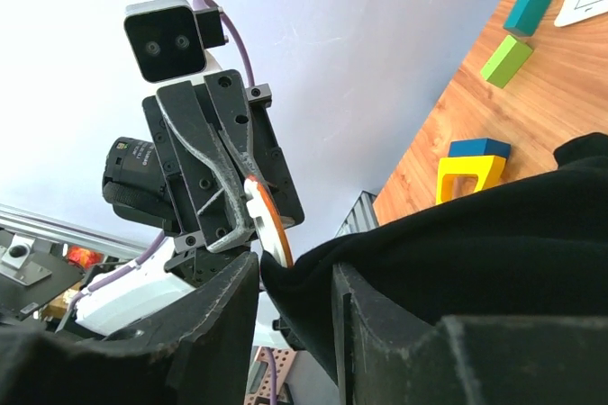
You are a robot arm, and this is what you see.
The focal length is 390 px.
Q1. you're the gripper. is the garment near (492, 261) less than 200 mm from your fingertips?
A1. yes

